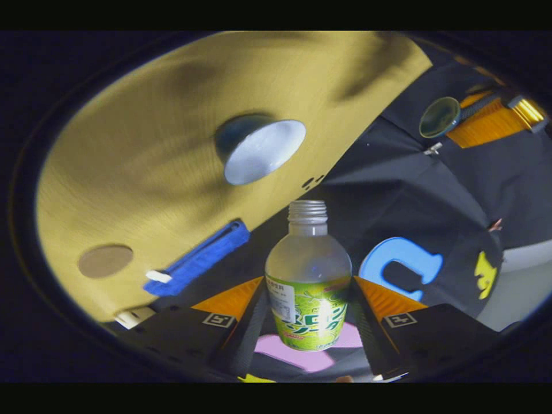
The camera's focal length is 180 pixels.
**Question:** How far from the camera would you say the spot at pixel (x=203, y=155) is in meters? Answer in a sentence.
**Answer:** I'd estimate 0.174 m.

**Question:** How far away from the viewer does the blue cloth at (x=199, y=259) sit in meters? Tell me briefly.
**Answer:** 0.362 m, roughly.

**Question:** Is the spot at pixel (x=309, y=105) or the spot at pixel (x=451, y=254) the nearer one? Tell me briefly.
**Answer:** Looks like the spot at pixel (x=309, y=105).

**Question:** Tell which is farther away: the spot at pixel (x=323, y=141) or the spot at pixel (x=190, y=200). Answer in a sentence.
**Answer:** The spot at pixel (x=323, y=141) is the more distant one.

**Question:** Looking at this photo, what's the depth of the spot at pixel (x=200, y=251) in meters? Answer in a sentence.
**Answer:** I'd say 0.351 m.

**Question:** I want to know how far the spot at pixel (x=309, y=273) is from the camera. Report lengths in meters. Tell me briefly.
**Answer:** Depth: 0.103 m.

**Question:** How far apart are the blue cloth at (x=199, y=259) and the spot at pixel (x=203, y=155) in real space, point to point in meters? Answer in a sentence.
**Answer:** They're about 0.290 m apart.

